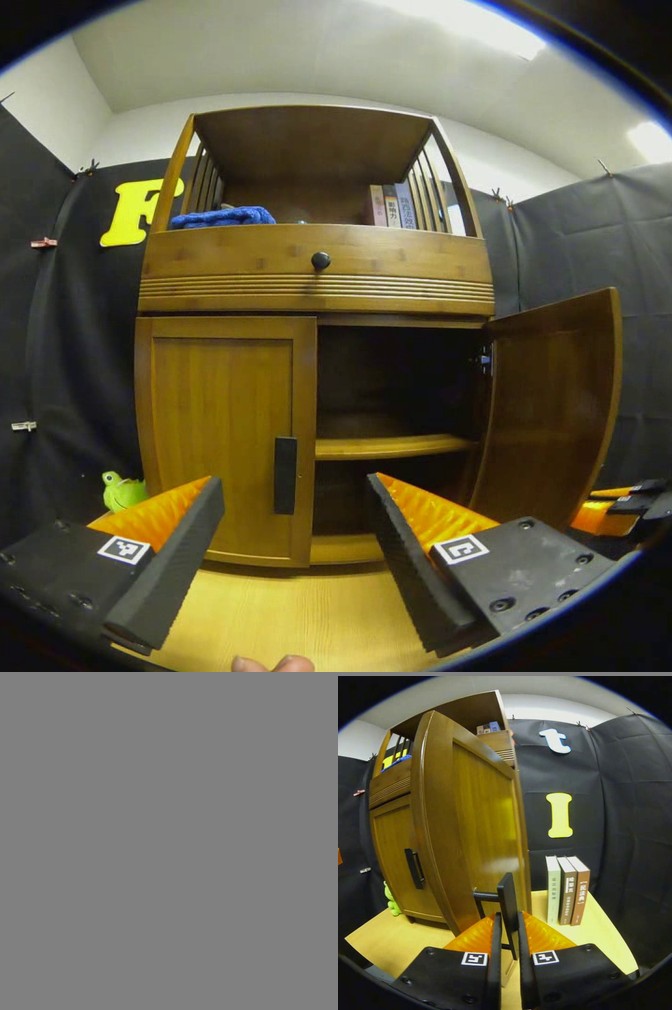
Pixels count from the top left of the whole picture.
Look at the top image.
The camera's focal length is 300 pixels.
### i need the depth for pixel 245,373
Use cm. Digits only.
40.3

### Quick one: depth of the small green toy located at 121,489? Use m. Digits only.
0.437

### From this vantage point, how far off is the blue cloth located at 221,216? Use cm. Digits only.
45.3

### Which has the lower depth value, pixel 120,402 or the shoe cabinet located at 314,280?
shoe cabinet located at 314,280

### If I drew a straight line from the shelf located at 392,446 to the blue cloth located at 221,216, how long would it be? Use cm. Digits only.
50.5

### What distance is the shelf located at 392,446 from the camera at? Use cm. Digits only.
40.6

